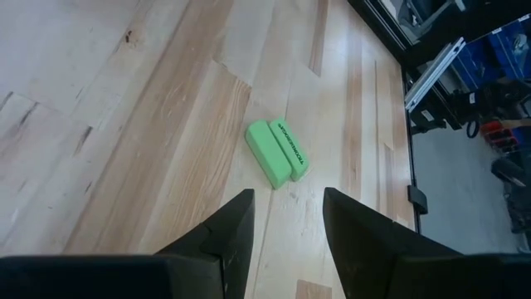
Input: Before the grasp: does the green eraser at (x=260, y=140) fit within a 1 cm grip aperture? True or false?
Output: False
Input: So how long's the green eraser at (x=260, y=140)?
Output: I'd put the green eraser at (x=260, y=140) at 5.6 cm.
